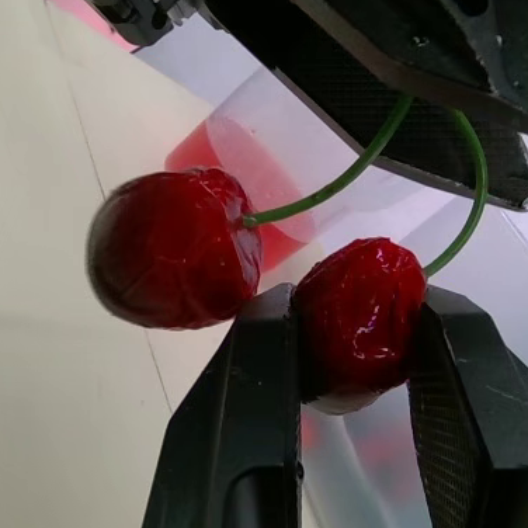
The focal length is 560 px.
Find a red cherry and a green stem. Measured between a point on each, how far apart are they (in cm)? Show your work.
Red cherry: pixel (174, 257), depth: about 8.4 cm
Green stem: pixel (399, 113), depth: about 9.4 cm
Gap in the image plane: about 4.3 cm
Depth gap = 9.4 - 8.4 = 1.0 cm
Distance = sqrt(gap in the image plane^2 + depth gap^2) = sqrt(4.3^2 + 1.0^2) = 4.4 cm
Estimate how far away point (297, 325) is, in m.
0.083
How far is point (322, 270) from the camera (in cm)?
8.9
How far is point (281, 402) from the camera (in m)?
0.064
